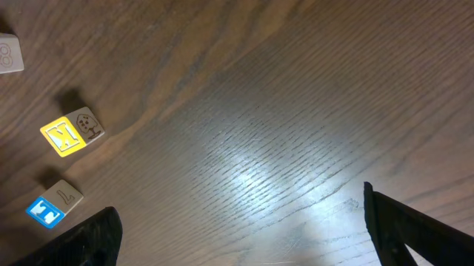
Input: Hit the wooden cube near (13, 56) sideways toward the farthest side edge of the frame. Which way is that, left or right?
Output: Right.
Input: Which direction, right or left, would the blue block near (41, 210) travel in this view if relocated to the gripper's other side?
Output: Right.
Input: For someone facing the lens head-on, which arm, left or right, would have to reach across their body to touch the wooden cube near (13, 56)?
Output: Left.
